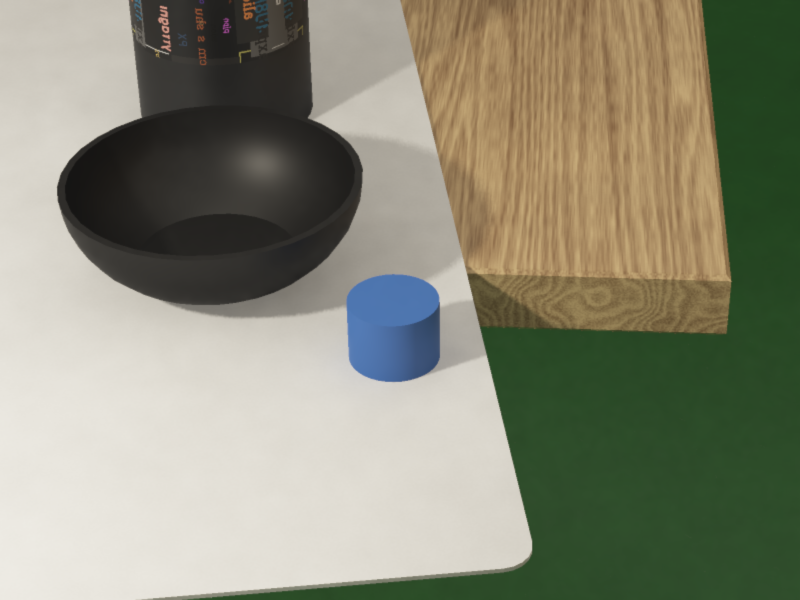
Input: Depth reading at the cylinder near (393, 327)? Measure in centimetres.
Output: 66.9
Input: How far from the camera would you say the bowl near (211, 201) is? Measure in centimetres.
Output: 77.3
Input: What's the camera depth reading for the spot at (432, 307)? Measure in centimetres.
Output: 67.8
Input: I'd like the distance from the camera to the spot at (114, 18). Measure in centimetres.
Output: 93.2
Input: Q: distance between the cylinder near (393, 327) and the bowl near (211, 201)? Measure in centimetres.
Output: 13.6
